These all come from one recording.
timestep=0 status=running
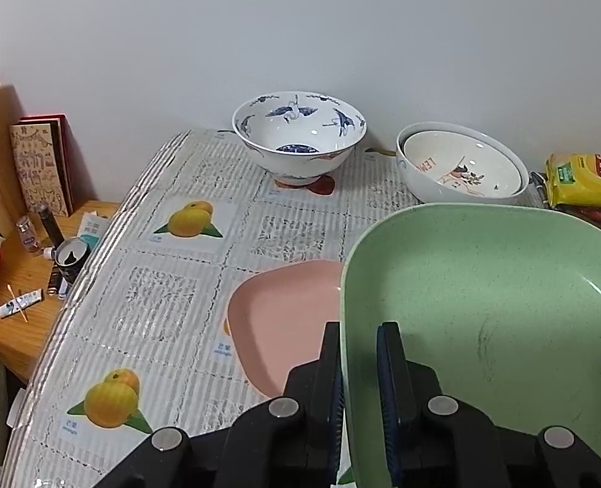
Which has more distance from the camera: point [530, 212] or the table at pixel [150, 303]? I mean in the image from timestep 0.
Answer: The table at pixel [150, 303].
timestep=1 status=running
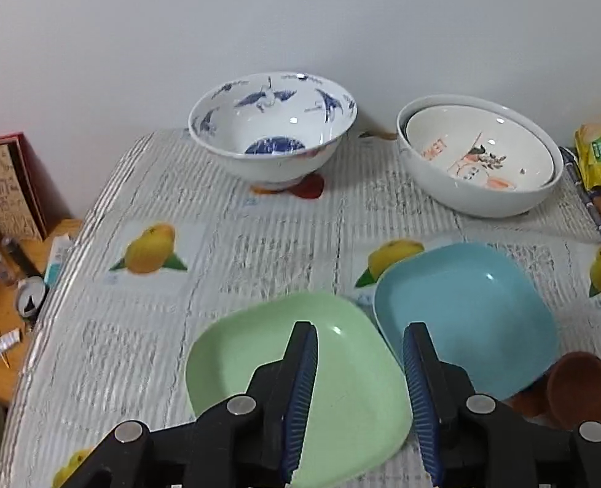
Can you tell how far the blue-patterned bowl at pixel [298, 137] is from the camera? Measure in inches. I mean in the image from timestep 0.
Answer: 22.2 in.
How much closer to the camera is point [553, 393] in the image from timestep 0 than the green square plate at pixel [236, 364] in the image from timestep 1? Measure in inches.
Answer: 6.1 in.
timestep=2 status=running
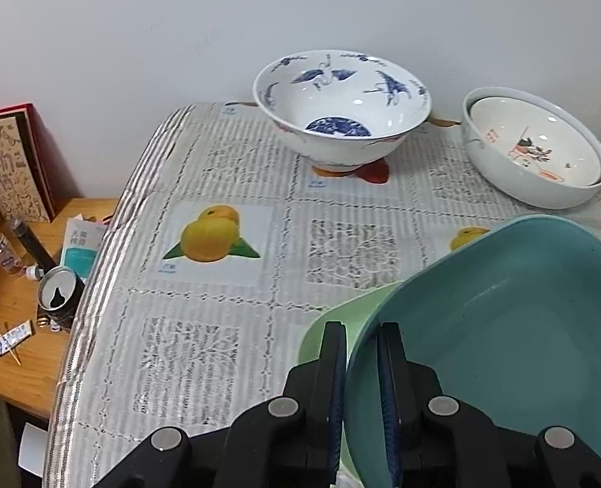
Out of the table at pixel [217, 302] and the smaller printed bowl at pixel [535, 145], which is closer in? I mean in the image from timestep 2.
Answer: The table.
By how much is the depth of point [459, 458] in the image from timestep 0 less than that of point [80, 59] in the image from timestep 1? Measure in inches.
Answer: 15.4 in.
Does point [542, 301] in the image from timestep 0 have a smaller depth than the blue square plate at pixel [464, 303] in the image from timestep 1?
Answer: Yes.
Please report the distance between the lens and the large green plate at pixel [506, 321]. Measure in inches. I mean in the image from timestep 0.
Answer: 5.5 in.
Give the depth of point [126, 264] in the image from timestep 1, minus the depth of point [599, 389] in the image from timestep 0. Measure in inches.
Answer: 9.6 in.
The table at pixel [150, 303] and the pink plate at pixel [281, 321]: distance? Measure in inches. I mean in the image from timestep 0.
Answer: 5.5 in.
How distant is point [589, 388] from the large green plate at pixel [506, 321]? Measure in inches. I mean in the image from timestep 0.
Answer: 2.0 in.
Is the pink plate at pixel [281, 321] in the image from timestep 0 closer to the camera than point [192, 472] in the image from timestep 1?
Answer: No.
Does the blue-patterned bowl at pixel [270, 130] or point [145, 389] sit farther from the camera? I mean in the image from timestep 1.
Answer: The blue-patterned bowl at pixel [270, 130].
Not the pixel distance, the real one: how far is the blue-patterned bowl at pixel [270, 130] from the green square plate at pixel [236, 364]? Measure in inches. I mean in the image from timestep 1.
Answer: 11.6 in.
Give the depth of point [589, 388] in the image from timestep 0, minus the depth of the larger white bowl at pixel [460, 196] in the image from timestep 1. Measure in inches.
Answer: -8.6 in.
